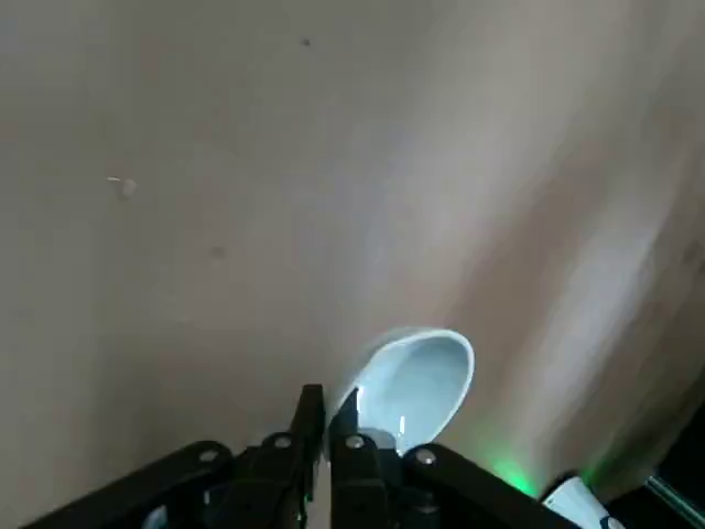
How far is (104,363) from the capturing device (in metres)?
0.287

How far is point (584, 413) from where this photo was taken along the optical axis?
76.3 centimetres

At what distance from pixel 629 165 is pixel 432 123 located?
0.976ft

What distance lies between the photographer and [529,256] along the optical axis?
0.466m

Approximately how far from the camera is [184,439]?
0.349 metres

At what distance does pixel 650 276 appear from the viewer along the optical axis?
641 mm

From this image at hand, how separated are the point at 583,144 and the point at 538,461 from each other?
0.581m

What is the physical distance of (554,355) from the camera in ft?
1.975

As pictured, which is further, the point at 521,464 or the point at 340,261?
the point at 521,464

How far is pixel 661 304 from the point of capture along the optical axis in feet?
2.342

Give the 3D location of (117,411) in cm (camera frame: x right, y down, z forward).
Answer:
(-17.2, 10.3, 30.8)

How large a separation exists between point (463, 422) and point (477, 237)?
0.909 feet

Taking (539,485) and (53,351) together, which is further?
(539,485)

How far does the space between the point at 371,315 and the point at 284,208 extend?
13.9 centimetres

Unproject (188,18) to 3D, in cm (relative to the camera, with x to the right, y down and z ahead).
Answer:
(-8.8, -13.4, 22.5)

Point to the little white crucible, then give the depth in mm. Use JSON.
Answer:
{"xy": [418, 378], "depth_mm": 162}

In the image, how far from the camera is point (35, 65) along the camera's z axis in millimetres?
204

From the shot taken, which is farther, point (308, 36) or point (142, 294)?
point (142, 294)
